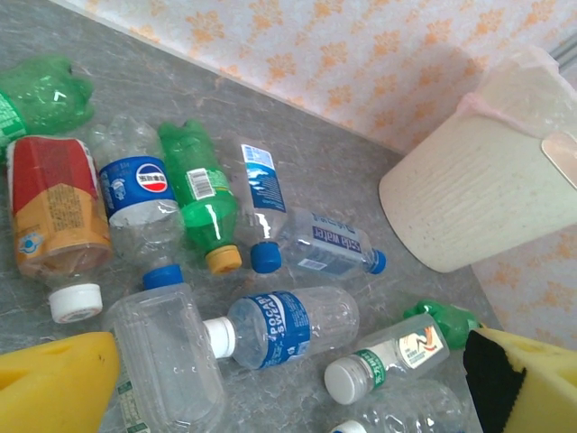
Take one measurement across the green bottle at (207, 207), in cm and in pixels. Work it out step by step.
True size ≈ 15.2 cm
Edges: (182, 126), (228, 272)
Apparent size = √((228 − 182)² + (272 − 126)²) = 153 px
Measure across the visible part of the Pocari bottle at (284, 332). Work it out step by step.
True size ≈ 5.8 cm
Edges: (275, 291), (290, 359)
Apparent size = √((290 − 275)² + (359 − 291)²) = 70 px
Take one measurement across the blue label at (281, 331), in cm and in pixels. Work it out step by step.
True size ≈ 5.7 cm
Edges: (274, 292), (287, 360)
Apparent size = √((287 − 274)² + (360 − 292)²) = 69 px
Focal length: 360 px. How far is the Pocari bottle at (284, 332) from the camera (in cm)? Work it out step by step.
Depth = focal length × true size ÷ apparent size = 360 × 5.8 ÷ 70 = 29.8 cm
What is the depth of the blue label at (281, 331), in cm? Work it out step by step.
Depth = focal length × true size ÷ apparent size = 360 × 5.7 ÷ 69 = 29.7 cm
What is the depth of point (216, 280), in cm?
34.9
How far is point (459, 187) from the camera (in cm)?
52.5
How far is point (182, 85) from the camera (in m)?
0.477
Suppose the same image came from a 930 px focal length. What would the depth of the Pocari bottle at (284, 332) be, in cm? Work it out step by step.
Depth = focal length × true size ÷ apparent size = 930 × 5.8 ÷ 70 = 77.1 cm
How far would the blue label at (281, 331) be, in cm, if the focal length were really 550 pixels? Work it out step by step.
Depth = focal length × true size ÷ apparent size = 550 × 5.7 ÷ 69 = 45.4 cm
